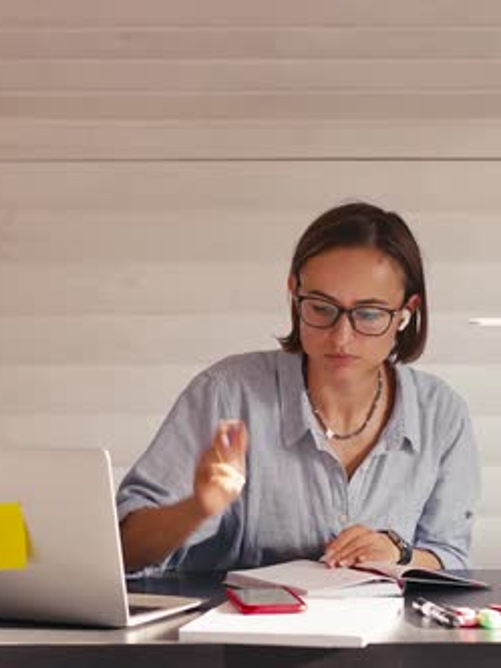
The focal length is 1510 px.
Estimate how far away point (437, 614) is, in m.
2.35
